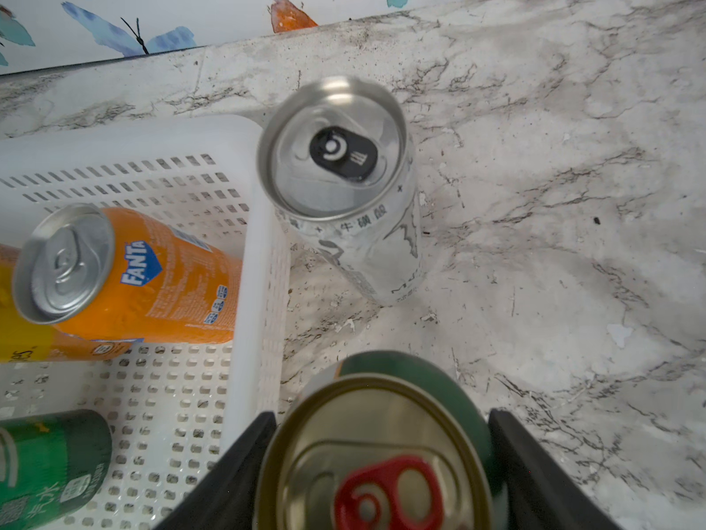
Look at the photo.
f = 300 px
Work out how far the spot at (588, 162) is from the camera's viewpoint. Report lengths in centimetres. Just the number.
22

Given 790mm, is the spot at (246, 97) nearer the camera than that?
yes

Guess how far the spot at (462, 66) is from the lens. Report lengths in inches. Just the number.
11

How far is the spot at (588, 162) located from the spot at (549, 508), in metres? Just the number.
0.25

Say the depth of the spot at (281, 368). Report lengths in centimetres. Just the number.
23

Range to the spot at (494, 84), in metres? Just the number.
0.26

